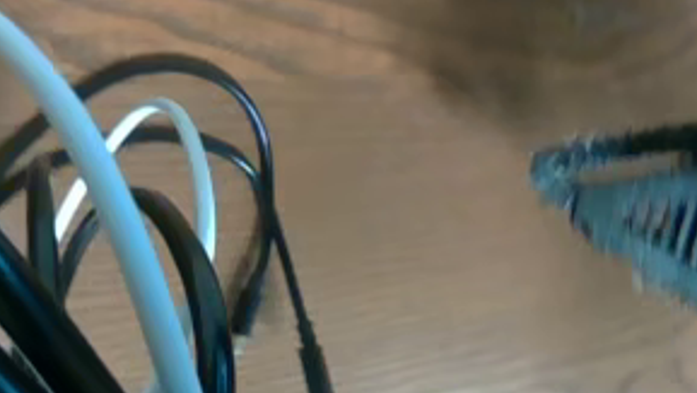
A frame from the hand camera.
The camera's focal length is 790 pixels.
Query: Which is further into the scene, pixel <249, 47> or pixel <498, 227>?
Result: pixel <498, 227>
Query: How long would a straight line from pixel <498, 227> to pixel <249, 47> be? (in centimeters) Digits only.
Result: 18.4
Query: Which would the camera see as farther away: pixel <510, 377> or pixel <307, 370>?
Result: pixel <510, 377>
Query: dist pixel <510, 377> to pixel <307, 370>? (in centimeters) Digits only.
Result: 15.3
